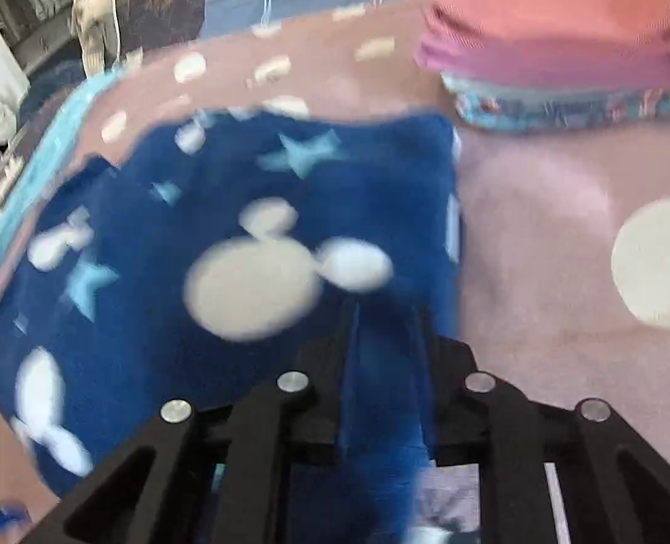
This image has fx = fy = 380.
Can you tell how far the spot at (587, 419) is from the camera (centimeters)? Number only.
6.0
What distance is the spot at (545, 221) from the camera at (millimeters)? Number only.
170
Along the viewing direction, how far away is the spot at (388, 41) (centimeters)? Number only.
52.0
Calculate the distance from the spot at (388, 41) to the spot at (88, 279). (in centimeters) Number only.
54.4
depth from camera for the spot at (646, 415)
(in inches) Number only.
4.1
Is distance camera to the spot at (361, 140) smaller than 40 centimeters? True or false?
true
